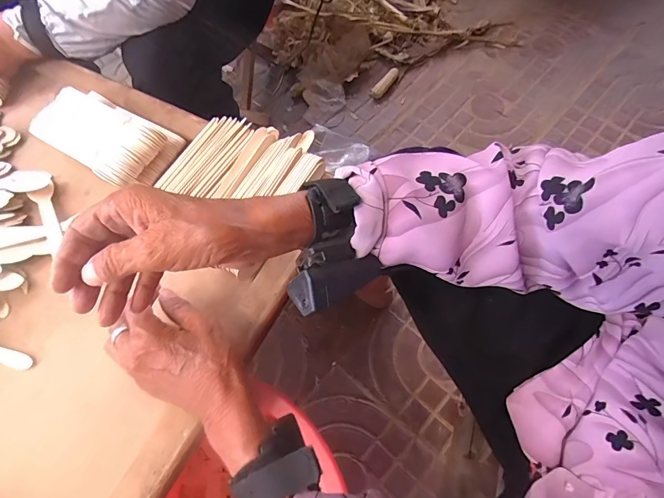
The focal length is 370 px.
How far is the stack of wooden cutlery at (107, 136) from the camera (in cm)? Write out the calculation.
Opposite edges: (43, 107), (164, 170)
True size ≈ 16.2 cm
Size in the image = √((164 − 43)² + (170 − 107)²) = 136 px
Depth = focal length × true size / size in the image = 370 × 16.2 / 136 = 44.1 cm
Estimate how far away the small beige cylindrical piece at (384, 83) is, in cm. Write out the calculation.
Opposite edges: (398, 69), (372, 97)
True size ≈ 10.9 cm
Size in the image = √((398 − 372)² + (97 − 69)²) = 38 px
Depth = focal length × true size / size in the image = 370 × 10.9 / 38 = 106.1 cm
